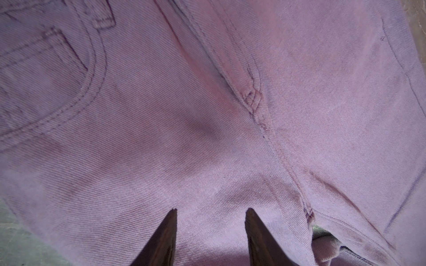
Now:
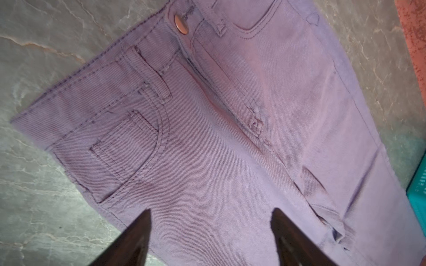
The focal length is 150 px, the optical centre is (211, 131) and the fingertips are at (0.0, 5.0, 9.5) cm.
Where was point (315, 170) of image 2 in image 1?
[347, 172]
